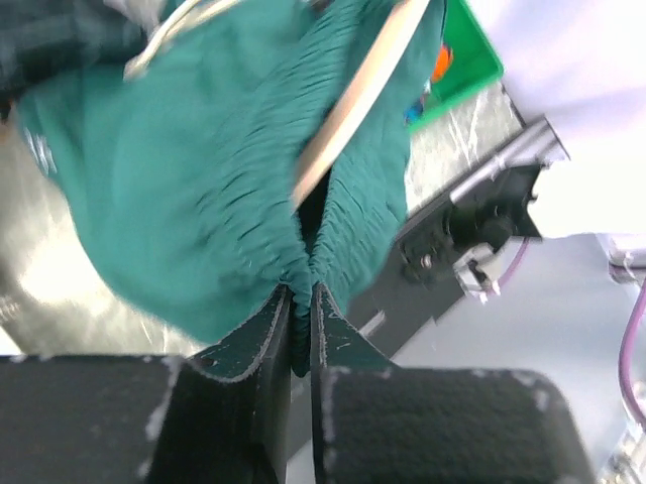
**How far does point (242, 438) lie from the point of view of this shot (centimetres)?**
6.2 cm.

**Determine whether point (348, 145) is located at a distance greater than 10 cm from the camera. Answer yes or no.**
Yes.

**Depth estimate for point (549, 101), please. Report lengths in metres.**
0.659 m.

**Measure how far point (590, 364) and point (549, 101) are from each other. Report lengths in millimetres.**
441 mm.

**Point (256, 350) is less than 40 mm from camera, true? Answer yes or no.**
No.

